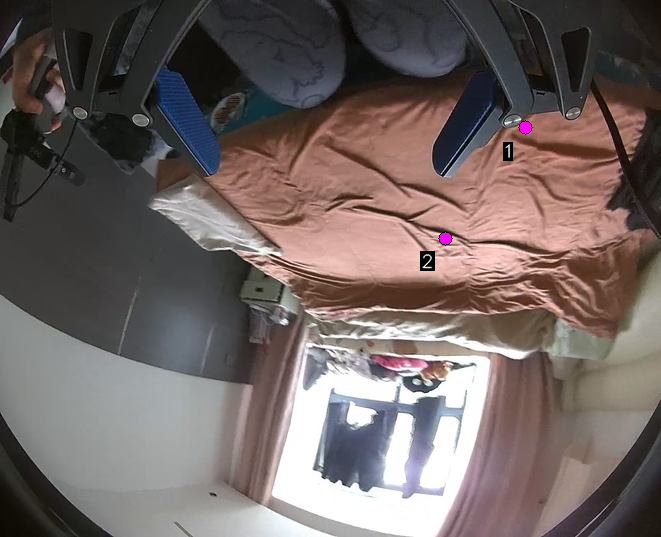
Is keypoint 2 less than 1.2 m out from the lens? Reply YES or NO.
YES
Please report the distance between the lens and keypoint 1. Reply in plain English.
The depth is 0.286 m.
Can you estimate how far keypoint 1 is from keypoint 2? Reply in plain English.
0.391 m
